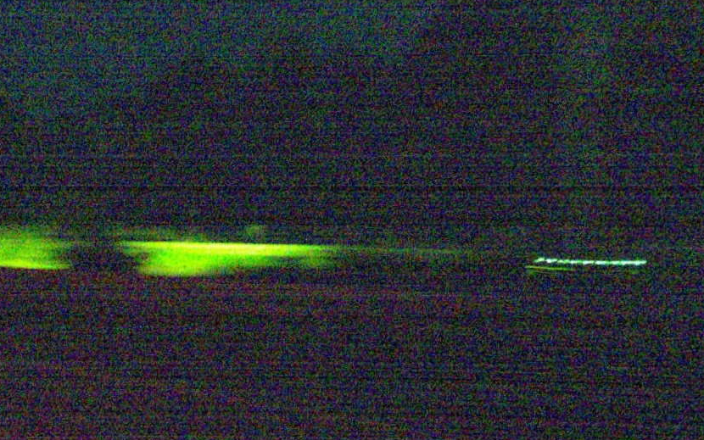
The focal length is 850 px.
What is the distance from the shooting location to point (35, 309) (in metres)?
10.1

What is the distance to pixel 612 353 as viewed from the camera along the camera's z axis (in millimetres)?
6319

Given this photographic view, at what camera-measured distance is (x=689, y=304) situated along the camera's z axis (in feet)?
21.2

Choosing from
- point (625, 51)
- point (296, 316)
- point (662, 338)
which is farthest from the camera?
point (625, 51)

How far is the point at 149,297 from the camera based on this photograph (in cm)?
836

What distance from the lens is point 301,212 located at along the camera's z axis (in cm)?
6870

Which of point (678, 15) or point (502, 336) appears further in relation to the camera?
point (678, 15)

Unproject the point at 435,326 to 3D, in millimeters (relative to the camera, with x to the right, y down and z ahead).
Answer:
(623, 813, 6964)

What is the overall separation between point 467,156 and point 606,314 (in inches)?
2162

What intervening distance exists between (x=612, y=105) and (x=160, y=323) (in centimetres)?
4079

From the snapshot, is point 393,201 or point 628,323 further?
point 393,201

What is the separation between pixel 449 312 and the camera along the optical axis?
6957mm

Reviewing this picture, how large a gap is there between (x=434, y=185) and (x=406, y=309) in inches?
2237

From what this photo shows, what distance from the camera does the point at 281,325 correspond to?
8.15m

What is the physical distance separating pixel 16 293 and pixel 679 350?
681 centimetres

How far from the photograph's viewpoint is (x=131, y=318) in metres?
8.56

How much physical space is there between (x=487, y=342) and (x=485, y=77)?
55191 mm

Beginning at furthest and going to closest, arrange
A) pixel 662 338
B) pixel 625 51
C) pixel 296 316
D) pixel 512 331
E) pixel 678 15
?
pixel 678 15 → pixel 625 51 → pixel 296 316 → pixel 512 331 → pixel 662 338

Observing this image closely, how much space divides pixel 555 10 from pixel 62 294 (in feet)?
146

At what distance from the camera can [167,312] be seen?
360 inches

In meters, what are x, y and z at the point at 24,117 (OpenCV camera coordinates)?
(-27.15, -8.30, 66.73)

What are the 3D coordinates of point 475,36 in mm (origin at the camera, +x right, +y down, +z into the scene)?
(8390, -12625, 62818)

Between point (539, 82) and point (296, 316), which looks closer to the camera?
point (296, 316)
